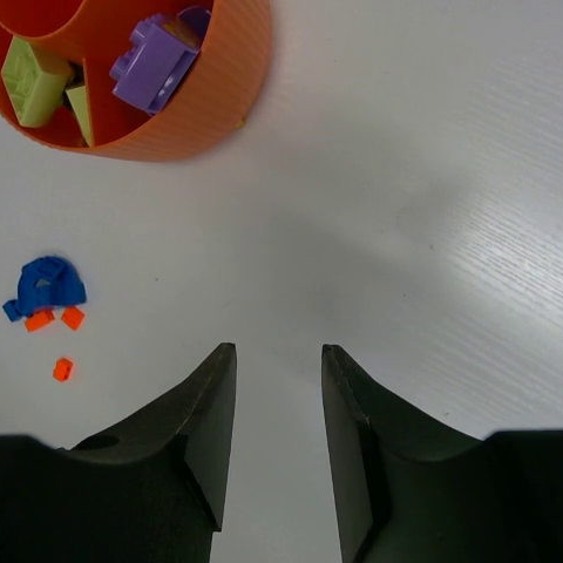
Q1. On a round trip from its current spot to the pale yellow-green lego @ [79, 93] and back, does the gripper's outbound leg head left in the camera view?
A1. yes

Q2. If the small orange brick @ [41, 317] and the pale yellow-green lego @ [79, 93] were towed in a line straight toward the camera, would the pale yellow-green lego @ [79, 93] be in front?
A2. yes

Q3. If I widen the canvas only on the side where the small orange brick @ [41, 317] lies relative to the gripper, do I extend the left or right edge?
A3. left

Q4. With only the camera's flash lighting them and equally reflective surfaces, which should I tell someone will look dimmer, the small orange brick @ [41, 317] or the pale yellow-green lego @ [79, 93]?
A4. the small orange brick

Q5. If this photo were flipped upside down, would the small orange brick @ [41, 317] appear below the pale yellow-green lego @ [79, 93]?
A5. no

